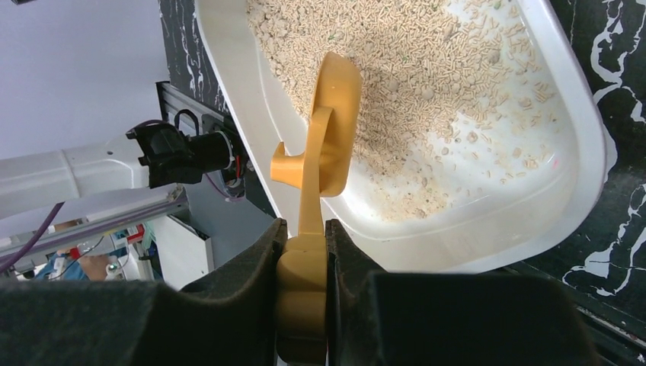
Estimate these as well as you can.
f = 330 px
Is it the spot at (171,103) or the spot at (597,54) that's farther from the camera?
Answer: spot at (171,103)
Estimate how far from the lens the spot at (615,107) is. Give it in cm. Just the number.
Answer: 18.7
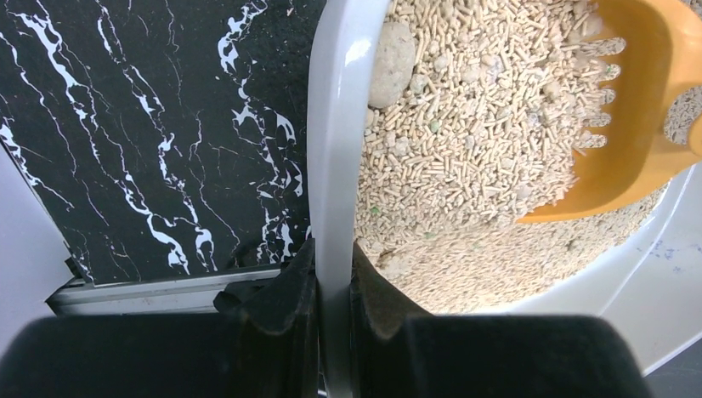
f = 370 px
Is it the spot at (670,155) or the spot at (252,65) that's farther from the camera?
Answer: spot at (252,65)
Estimate how far from the lens the spot at (94,136) is. Give it in cm. Just the number.
Answer: 33.6
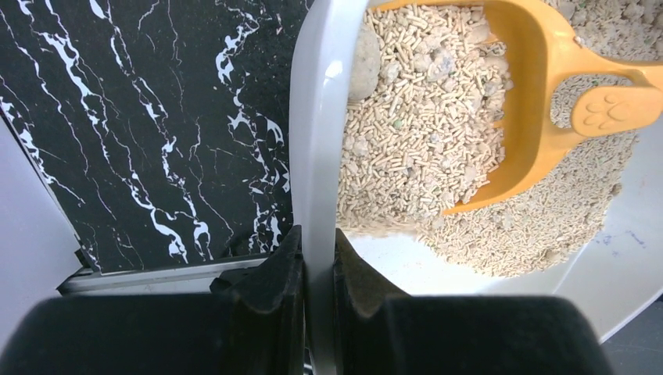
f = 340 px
Is it the spot at (162,33) or the spot at (332,269) that's farther from the camera?
Answer: spot at (162,33)
Estimate how far from the lens the spot at (192,268) is. Give it in cm. Just the number.
Answer: 41.6
